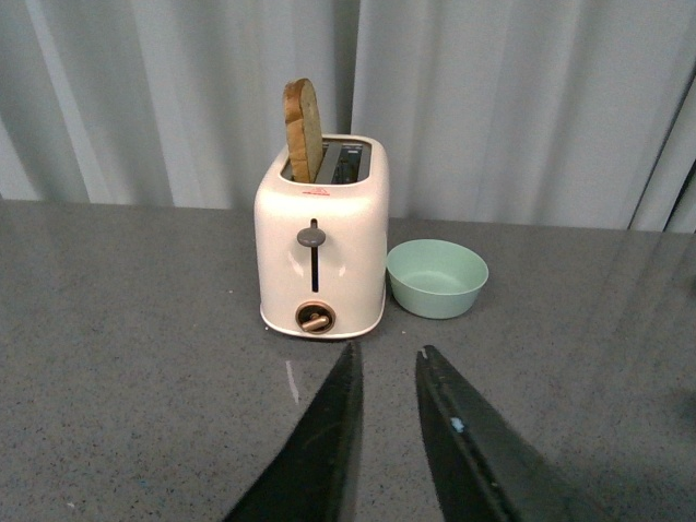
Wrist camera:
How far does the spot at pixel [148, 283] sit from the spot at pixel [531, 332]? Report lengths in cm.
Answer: 47
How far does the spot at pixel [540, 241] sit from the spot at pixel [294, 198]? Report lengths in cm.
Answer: 45
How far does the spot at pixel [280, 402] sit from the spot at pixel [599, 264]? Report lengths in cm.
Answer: 49
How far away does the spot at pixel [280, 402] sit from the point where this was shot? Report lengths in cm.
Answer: 39
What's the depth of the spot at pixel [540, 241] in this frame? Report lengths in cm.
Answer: 68
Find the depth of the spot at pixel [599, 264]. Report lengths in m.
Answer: 0.62
